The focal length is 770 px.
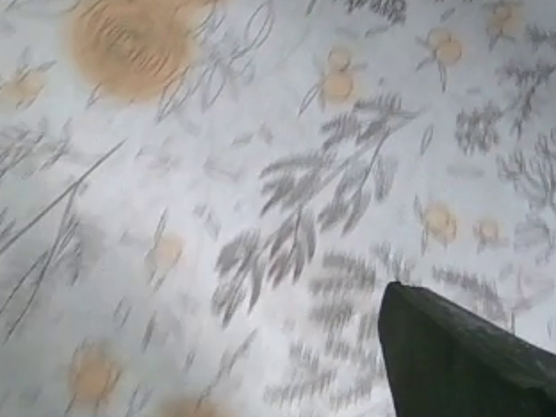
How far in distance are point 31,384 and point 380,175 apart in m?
0.143

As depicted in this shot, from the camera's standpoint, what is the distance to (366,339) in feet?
0.890

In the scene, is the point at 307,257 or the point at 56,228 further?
the point at 307,257

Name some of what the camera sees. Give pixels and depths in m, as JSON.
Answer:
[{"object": "floral cloth", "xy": [523, 129], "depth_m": 0.305}]

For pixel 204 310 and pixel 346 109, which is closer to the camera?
pixel 204 310

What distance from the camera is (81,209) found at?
25.6 centimetres

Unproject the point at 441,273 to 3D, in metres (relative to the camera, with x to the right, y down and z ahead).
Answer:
(0.057, 0.023, 0.284)

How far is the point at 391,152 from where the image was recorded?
28.9 cm

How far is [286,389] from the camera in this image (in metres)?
0.260

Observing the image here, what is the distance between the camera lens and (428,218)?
0.942 ft

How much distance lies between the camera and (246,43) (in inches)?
11.18

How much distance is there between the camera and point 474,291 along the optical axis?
0.286 metres

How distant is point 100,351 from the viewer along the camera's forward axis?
0.811ft

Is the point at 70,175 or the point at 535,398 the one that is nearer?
the point at 535,398

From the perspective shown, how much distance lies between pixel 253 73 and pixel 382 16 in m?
0.057

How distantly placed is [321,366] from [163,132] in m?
0.098

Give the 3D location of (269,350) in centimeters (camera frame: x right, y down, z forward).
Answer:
(-0.4, 4.8, 26.2)

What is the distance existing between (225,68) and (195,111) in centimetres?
2.0
